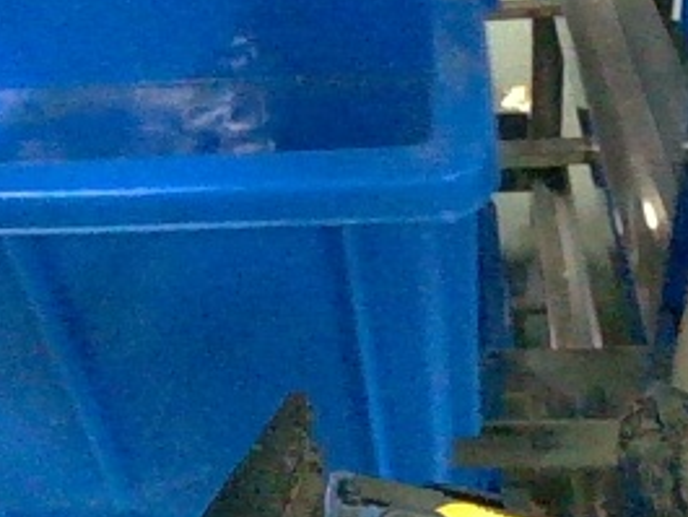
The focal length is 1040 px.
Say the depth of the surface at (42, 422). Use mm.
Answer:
approximately 356 millimeters
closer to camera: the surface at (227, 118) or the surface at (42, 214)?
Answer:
the surface at (42, 214)
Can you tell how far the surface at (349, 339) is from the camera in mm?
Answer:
approximately 320 millimeters
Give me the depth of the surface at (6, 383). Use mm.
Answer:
approximately 343 millimeters
